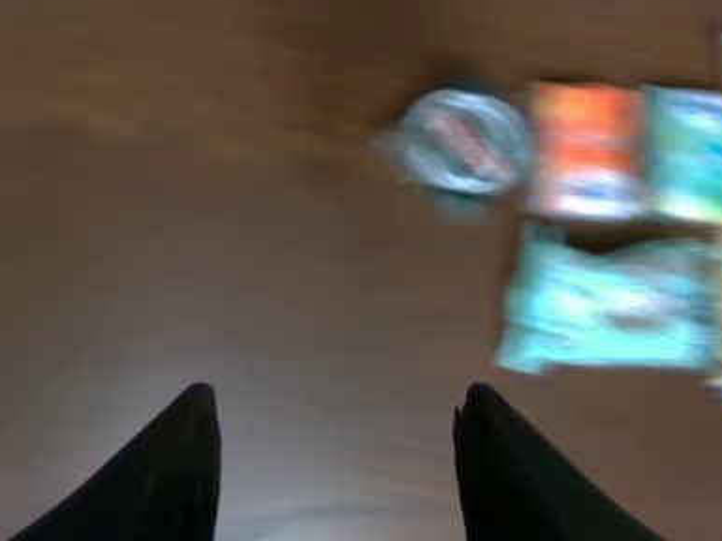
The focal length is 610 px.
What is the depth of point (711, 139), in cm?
34.5
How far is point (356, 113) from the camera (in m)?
0.357
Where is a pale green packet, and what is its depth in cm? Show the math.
Position in the image: (702, 168)
Endpoints: (701, 93), (704, 221)
Apparent span = √((704 - 701)² + (221 - 93)²) = 128 px
True span ≈ 7.3 cm
Distance = focal length · true span / apparent span = 610 · 7.3 / 128 = 34.8 cm
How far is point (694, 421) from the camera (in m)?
0.360
